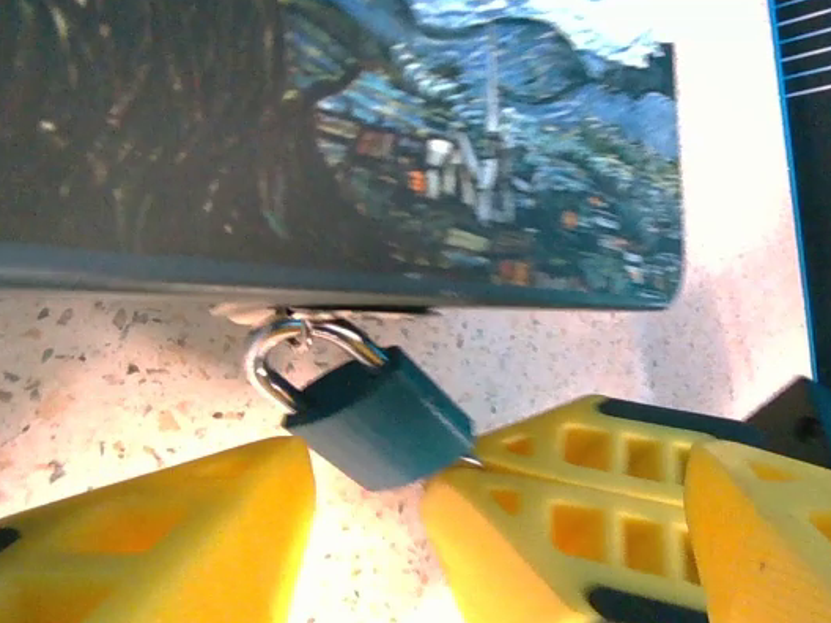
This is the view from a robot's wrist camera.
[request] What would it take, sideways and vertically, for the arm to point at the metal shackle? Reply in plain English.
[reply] Approximately 2.6 centimetres left and 1.3 centimetres up.
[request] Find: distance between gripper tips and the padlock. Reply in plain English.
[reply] It measures 2.3 centimetres.
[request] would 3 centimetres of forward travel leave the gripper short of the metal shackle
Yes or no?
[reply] no
